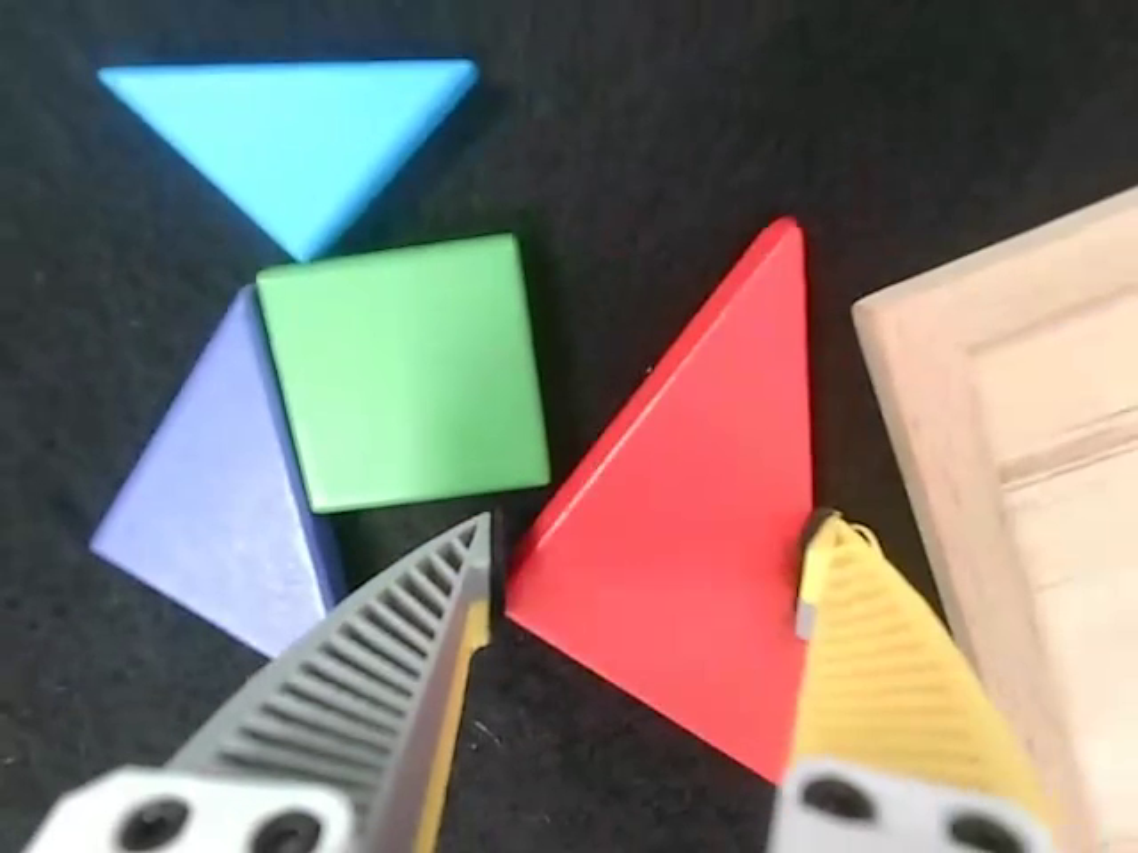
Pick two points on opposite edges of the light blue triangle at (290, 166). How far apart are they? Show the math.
Real size: about 2.2 cm
Endpoints: (288, 62), (293, 255)
Size in the image = sqrt((293 - 288)^2 + (255 - 62)^2) = 193 px
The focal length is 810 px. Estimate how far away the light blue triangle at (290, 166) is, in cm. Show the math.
Depth = focal length * real size / size in the image = 810 * 2.2 / 193 = 9.2 cm
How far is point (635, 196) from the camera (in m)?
0.105
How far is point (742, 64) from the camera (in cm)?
10.0
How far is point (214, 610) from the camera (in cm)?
11.7
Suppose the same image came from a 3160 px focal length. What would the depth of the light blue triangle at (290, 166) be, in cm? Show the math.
Depth = focal length * real size / size in the image = 3160 * 2.2 / 193 = 36.0 cm
